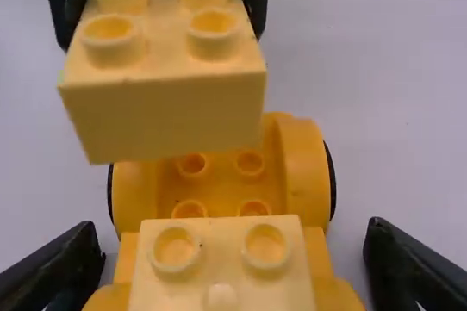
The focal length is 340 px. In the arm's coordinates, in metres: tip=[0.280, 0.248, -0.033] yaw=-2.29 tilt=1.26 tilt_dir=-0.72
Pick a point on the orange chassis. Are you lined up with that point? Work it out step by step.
Orange chassis: pixel (301, 171)
Going straight down, the gripper lands at: (232, 238)
Error right in the image ≈ 0.017 m
Error up in the image ≈ 0.007 m
Image right, in the arm's axes = (cos(yaw), sin(yaw)) = (cos(-2.29), sin(-2.29)) = (-0.659, -0.752)
Image up, in the arm's axes = (-sin(yaw), cos(yaw)) = (0.752, -0.659)
Move = error right × image right + error up × image up = 0.017 × (-0.659, -0.752) + 0.007 × (0.752, -0.659) = (-0.006, -0.017) m
Target = tip + move = (0.280, 0.248) + (-0.006, -0.017) = (0.274, 0.231) m
Length of the move = √((-0.006)² + (-0.017)²) = 0.018 m
Lined up (within 0.02 m)? 0.018 < 0.02, so yes
